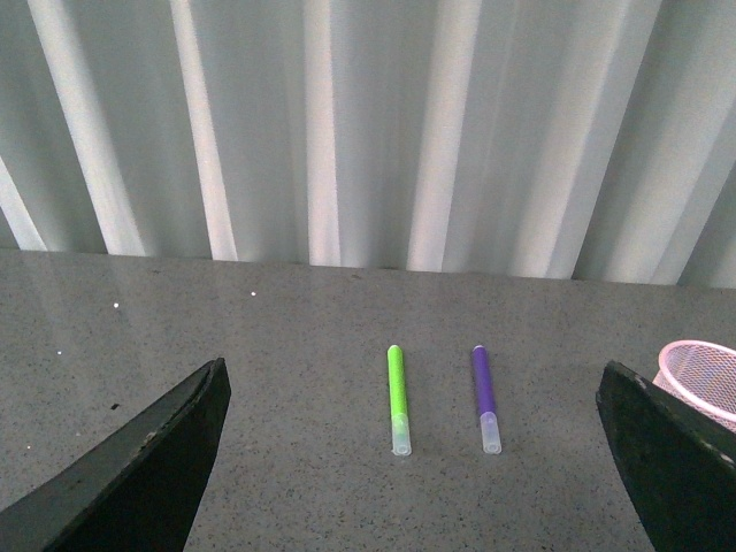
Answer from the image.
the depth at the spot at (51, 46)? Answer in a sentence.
Relative to the camera, the spot at (51, 46) sits at a depth of 52 cm.
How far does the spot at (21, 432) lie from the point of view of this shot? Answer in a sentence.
The distance between the lens and the spot at (21, 432) is 40 cm.
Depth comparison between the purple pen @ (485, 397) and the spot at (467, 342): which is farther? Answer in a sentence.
From the camera's viewpoint, the farther of the purple pen @ (485, 397) and the spot at (467, 342) is the spot at (467, 342).
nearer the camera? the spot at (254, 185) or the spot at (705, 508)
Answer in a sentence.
Looking at the spot at (254, 185) and the spot at (705, 508), what sits nearer the lens is the spot at (705, 508).
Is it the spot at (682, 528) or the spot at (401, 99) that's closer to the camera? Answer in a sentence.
Between the spot at (682, 528) and the spot at (401, 99), the one more in the foreground is the spot at (682, 528).
